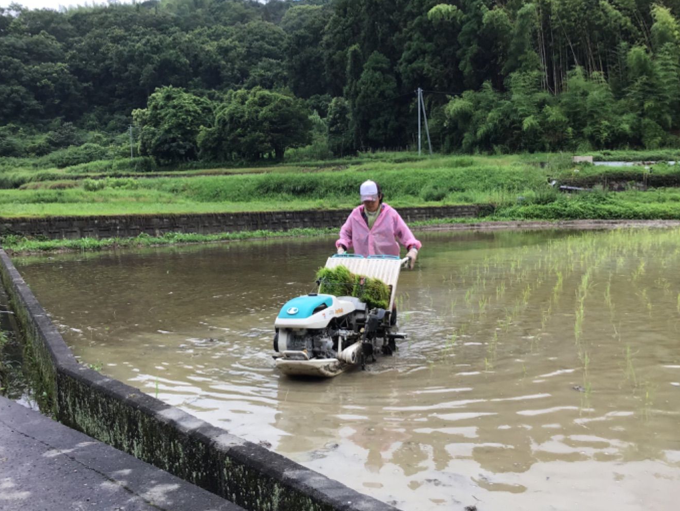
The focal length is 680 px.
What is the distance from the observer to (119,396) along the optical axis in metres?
3.84

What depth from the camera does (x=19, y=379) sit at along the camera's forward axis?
6220 millimetres

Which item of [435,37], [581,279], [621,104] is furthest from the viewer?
[435,37]

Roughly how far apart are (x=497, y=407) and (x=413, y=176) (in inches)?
1020

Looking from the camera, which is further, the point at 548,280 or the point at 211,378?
the point at 548,280

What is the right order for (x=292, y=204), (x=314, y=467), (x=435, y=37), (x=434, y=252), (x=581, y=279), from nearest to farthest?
(x=314, y=467)
(x=581, y=279)
(x=434, y=252)
(x=292, y=204)
(x=435, y=37)

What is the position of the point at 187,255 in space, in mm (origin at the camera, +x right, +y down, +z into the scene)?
(-3616, 8, 16187)

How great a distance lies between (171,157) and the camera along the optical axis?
47.6 metres

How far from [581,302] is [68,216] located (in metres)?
14.4

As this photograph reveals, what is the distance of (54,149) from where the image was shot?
61286mm

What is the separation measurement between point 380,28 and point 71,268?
1467 inches

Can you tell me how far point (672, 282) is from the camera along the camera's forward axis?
34.1ft

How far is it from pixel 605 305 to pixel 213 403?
5665 millimetres

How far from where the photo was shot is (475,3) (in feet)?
130

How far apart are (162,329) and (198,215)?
42.6 ft

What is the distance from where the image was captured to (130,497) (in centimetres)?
282

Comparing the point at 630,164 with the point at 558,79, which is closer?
the point at 630,164

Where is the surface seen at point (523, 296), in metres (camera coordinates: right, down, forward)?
(2.62, 0.58, 9.74)

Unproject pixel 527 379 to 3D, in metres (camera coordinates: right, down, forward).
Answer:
(1.52, 1.01, 5.54)

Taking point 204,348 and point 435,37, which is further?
point 435,37

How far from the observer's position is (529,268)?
41.2 ft

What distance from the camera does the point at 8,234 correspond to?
17.5 metres

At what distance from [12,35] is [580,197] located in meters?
70.8
